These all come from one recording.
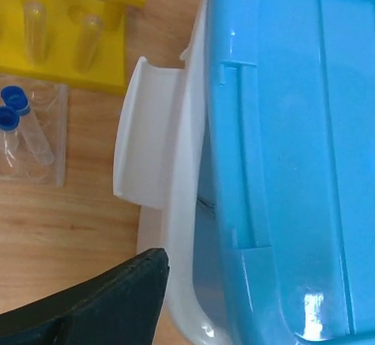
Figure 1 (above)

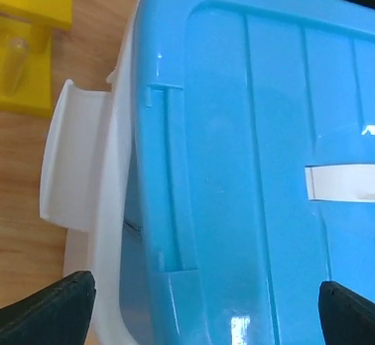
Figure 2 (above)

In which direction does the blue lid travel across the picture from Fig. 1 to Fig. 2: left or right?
left
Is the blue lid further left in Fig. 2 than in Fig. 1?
yes
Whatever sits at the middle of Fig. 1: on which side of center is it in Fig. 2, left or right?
left
